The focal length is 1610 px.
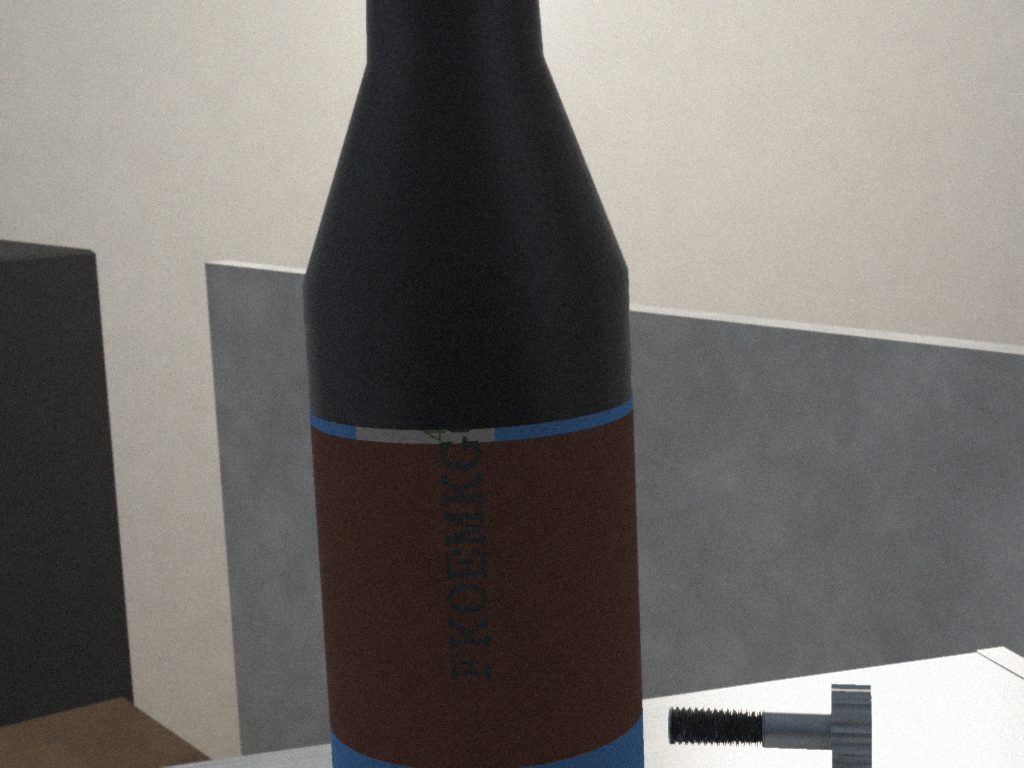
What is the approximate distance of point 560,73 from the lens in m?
3.159

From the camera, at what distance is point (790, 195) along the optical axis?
3.276 m

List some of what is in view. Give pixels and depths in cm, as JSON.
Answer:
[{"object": "bolt", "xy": [788, 727], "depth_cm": 40.0}]

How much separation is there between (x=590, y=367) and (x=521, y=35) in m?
0.059

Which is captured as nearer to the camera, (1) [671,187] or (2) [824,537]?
(2) [824,537]

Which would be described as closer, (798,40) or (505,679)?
(505,679)

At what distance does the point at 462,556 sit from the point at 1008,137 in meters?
3.276

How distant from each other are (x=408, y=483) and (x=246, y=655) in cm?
117.5

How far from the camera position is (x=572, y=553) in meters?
0.280

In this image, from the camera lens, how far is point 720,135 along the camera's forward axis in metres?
3.232

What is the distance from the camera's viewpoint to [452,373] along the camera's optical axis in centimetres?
27.0

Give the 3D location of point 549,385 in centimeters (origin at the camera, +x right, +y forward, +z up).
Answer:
(0.6, 27.4, 0.0)

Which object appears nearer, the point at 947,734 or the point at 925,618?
the point at 947,734

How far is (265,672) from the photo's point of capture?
4.531 ft

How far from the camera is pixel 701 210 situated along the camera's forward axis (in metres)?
3.250

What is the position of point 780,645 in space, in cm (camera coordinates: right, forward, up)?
(14.1, 84.9, -13.8)

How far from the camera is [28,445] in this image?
5.119ft

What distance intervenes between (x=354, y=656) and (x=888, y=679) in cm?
23.2
